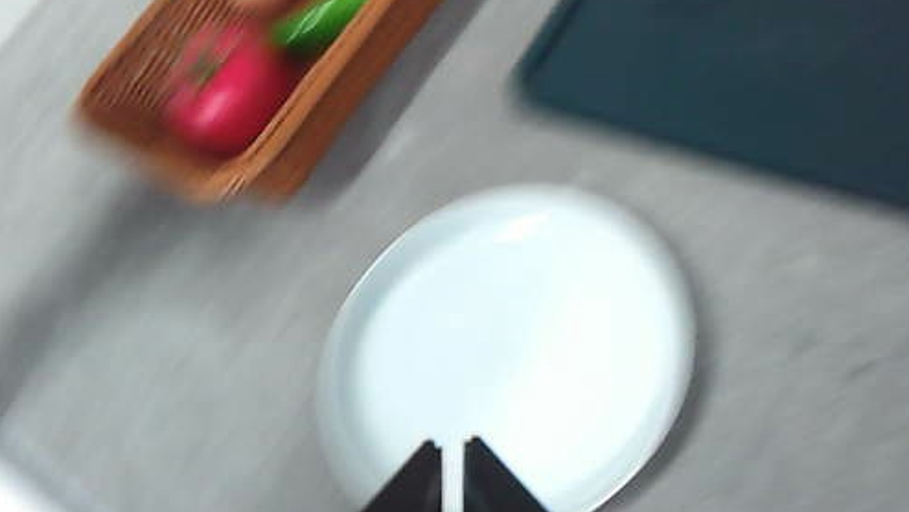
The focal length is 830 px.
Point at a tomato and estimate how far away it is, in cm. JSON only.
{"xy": [232, 83], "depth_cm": 49.8}
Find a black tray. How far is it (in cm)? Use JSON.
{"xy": [845, 61], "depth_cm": 42.3}
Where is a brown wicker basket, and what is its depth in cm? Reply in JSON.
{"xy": [122, 98], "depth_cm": 58.2}
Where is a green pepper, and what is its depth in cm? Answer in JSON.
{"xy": [313, 28], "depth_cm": 55.6}
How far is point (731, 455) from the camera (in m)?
0.359
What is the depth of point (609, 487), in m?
0.362
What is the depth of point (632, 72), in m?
0.472
